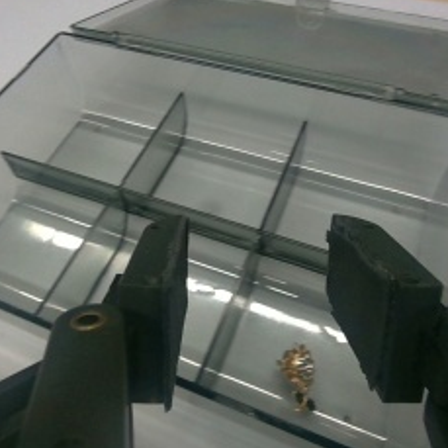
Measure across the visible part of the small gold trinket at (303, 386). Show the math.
Real span ≈ 2.1 cm
Opposite edges: (291, 349), (311, 409)
Span in pixels = √((311 − 291)² + (409 − 349)²) = 63 px
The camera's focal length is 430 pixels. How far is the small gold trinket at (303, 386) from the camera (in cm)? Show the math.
Depth = focal length × real span / span in pixels = 430 × 2.1 / 63 = 14.3 cm
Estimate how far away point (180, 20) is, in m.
0.258
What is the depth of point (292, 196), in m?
0.192
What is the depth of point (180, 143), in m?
0.210
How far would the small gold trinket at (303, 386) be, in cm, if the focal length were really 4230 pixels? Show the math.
Depth = focal length × real span / span in pixels = 4230 × 2.1 / 63 = 141.0 cm
